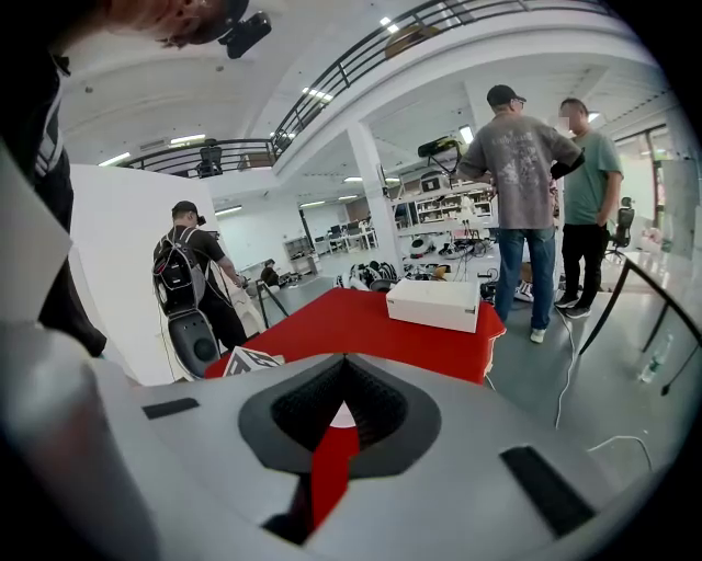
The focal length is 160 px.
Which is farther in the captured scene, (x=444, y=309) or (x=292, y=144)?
(x=292, y=144)

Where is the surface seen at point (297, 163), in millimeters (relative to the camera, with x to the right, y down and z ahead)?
(-994, -2173, 2780)

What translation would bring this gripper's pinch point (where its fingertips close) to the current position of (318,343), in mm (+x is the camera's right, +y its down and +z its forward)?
(-87, 156, 380)

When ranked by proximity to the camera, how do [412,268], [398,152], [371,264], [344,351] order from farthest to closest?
[398,152] > [412,268] > [371,264] > [344,351]

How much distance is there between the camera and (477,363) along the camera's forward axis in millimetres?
266

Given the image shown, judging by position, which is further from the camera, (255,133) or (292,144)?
(255,133)

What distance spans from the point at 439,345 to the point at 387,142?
4162mm

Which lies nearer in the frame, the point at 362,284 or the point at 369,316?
the point at 369,316

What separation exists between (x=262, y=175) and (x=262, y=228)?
1533mm

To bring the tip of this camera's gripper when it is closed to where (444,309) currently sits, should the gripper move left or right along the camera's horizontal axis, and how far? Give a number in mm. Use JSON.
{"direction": "right", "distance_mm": 239}

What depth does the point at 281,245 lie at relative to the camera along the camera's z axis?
4.70 metres

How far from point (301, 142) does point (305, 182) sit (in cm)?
176.2

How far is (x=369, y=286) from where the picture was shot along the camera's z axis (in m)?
2.25

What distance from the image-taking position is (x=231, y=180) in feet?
9.16

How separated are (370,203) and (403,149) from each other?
108.92 inches

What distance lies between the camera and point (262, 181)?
3.24 m

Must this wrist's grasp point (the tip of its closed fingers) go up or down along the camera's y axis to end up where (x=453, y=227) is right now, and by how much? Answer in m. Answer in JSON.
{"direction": "up", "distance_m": 0.620}

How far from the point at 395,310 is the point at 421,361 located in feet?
0.57

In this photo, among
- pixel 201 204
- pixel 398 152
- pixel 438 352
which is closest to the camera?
pixel 438 352

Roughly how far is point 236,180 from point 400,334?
415.4 cm

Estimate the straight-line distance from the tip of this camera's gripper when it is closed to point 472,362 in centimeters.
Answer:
33.2

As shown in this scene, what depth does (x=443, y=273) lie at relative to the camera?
7.916ft

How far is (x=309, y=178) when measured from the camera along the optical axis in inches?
153.61

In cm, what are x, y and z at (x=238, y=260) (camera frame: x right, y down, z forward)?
(-295.7, -42.0, 395.3)

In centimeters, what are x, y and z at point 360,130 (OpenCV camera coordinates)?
(14.5, -190.2, 176.3)

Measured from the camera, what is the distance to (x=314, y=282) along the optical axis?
12.554ft

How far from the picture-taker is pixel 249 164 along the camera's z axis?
10.632ft
